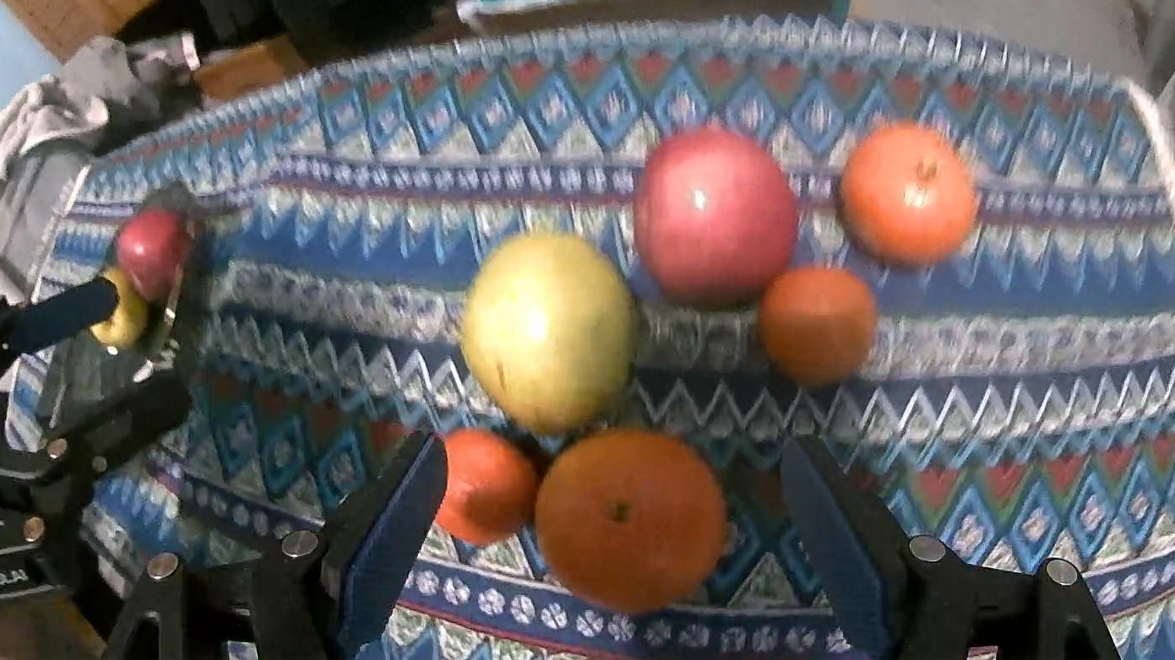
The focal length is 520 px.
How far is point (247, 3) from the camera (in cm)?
49.6
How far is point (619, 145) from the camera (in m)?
0.265
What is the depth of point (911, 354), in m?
0.206
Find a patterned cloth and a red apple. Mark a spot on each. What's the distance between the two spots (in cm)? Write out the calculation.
Patterned cloth: at (1039, 402), depth ≈ 18.0 cm
Red apple: at (715, 211), depth ≈ 17.6 cm
Offset in the image plane ≈ 18.1 cm
Depth offset = 18.0 - 17.6 = 0.4 cm
Distance = √(offset in the image plane² + depth offset²) = √(18.1² + 0.4²) = 18.1 cm
